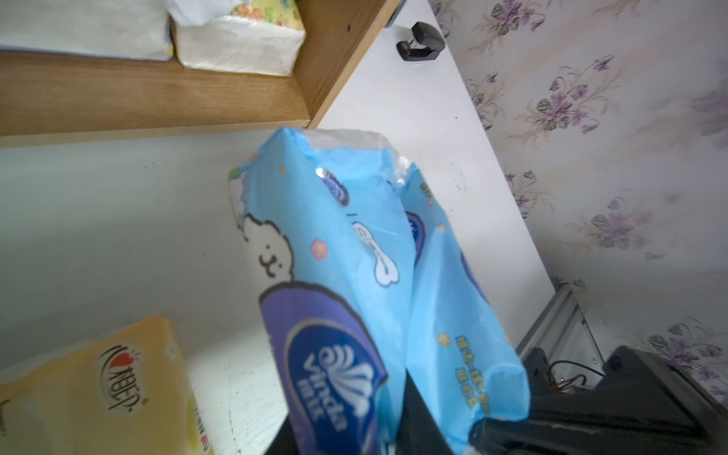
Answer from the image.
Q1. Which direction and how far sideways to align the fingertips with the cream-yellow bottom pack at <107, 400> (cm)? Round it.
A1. Something like 11 cm left.

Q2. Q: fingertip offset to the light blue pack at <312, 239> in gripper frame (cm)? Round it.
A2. Estimate: 1 cm left, 5 cm up and 0 cm back.

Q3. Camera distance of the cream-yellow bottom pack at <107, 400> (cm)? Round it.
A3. Roughly 11 cm.

